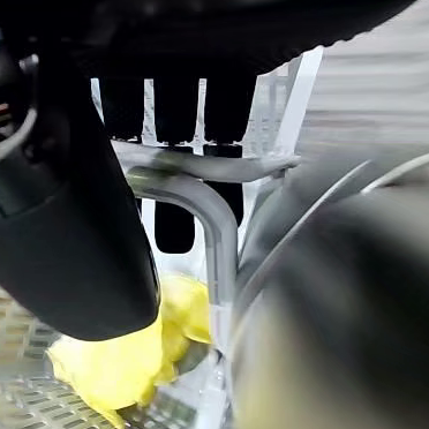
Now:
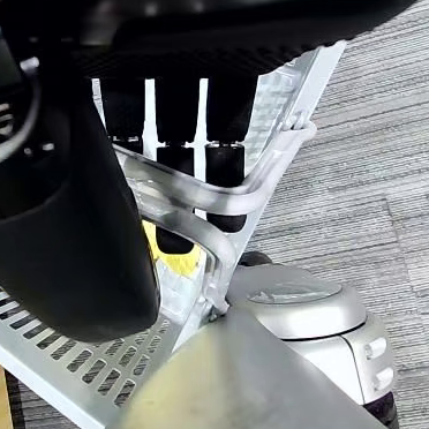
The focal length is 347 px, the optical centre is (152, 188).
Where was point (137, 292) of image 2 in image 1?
on the gripper
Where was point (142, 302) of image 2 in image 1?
on the gripper
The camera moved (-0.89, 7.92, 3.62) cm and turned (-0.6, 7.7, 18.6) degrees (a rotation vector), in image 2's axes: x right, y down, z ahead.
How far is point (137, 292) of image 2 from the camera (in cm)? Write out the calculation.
Same point in image 1: it moves with the camera, so can't triangulate
Depth by eye ≈ 8.7 cm
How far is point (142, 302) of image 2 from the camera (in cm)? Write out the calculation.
Same point in image 1: it moves with the camera, so can't triangulate
Depth by eye ≈ 9.1 cm
